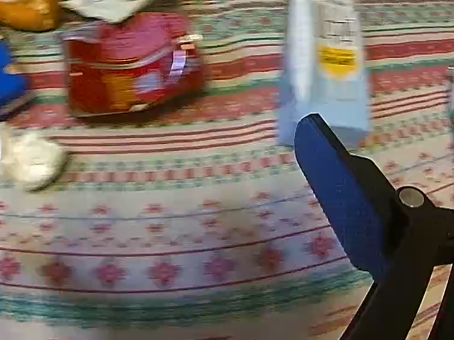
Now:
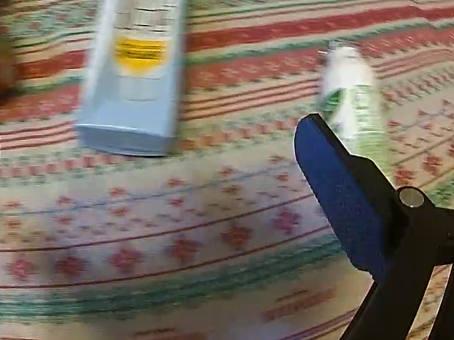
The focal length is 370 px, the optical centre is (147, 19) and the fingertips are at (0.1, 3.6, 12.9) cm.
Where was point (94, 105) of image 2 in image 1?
[310, 102]
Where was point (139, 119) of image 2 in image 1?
[346, 116]
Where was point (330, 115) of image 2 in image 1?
out of view
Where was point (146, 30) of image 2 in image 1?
[336, 39]
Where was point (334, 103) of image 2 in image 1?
out of view
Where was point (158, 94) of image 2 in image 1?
[356, 95]
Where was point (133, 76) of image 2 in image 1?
[334, 79]
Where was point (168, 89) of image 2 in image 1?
[362, 91]
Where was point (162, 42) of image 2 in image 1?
[351, 50]
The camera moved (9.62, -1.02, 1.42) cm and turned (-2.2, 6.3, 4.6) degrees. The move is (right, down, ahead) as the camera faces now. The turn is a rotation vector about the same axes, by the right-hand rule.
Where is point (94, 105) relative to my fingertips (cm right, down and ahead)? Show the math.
Match in image 1: (310, 102)
Lens distortion: too large to triangulate
Estimated depth ≈ 17.9 cm
Right of the camera = (x − centre x) × depth / focal length = (94 − 147) × 17.9 / 370 = -2.6 cm
Down from the camera = (y − centre y) × depth / focal length = (105 − 19) × 17.9 / 370 = 4.2 cm
Offset = (right, down, depth) − fingertips = (-2.6, 4.2, 17.9) − (0.1, 3.6, 12.9) = (-2.7, 0.6, 5.0) cm
Is that point where the fingertips would close? no
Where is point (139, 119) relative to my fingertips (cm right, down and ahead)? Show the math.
Match in image 1: (346, 116)
Lens distortion: too large to triangulate
Estimated depth ≈ 17.4 cm
Right of the camera = (x − centre x) × depth / focal length = (139 − 147) × 17.4 / 370 = -0.4 cm
Down from the camera = (y − centre y) × depth / focal length = (119 − 19) × 17.4 / 370 = 4.7 cm
Offset = (right, down, depth) − fingertips = (-0.4, 4.7, 17.4) − (0.1, 3.6, 12.9) = (-0.5, 1.1, 4.5) cm
Is that point where the fingertips would close? no
